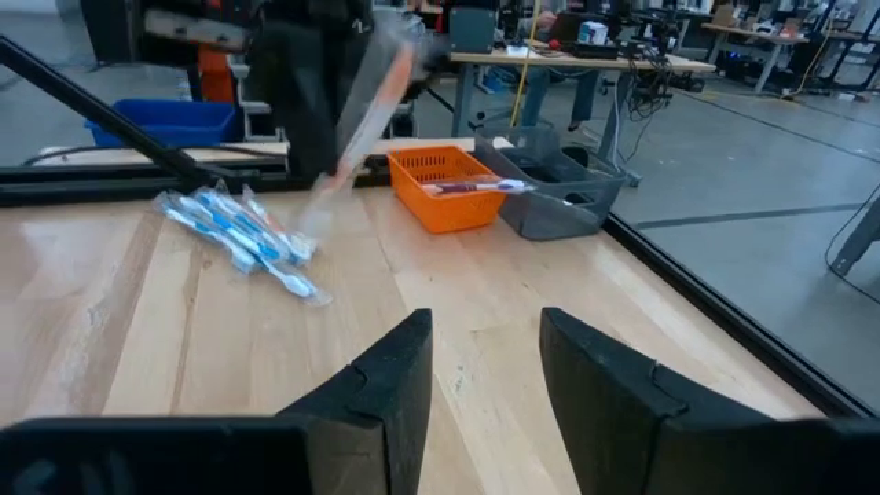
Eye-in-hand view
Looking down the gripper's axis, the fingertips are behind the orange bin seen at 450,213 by 16.2 in.
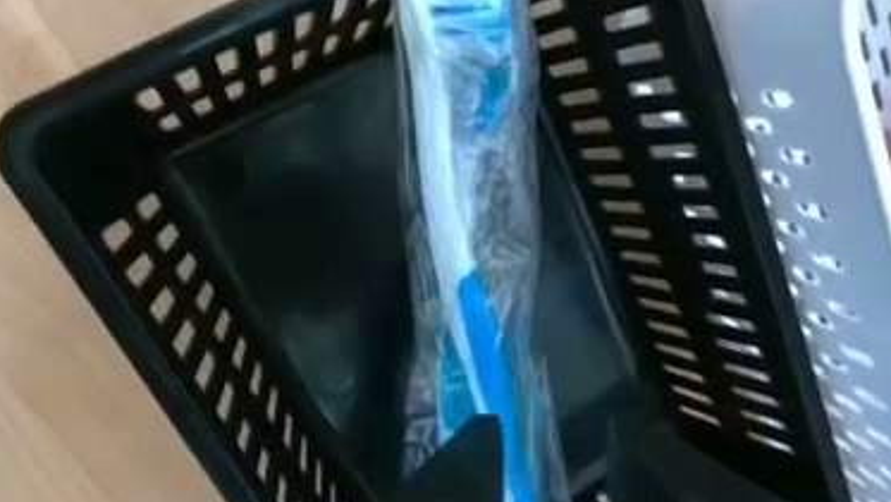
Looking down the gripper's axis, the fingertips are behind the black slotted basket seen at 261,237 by 2.7 in.
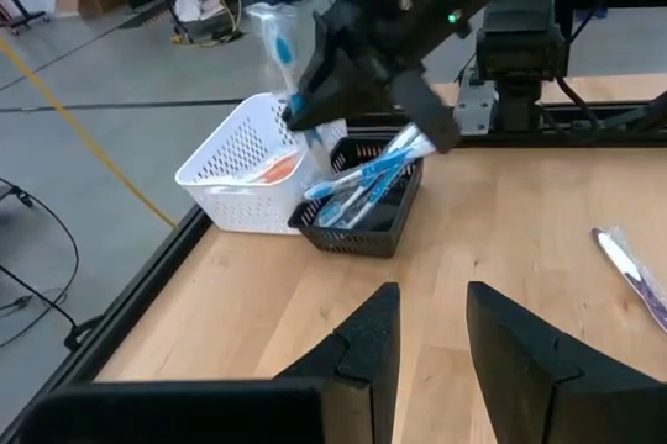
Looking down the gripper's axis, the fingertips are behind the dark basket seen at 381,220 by 12.9 in.
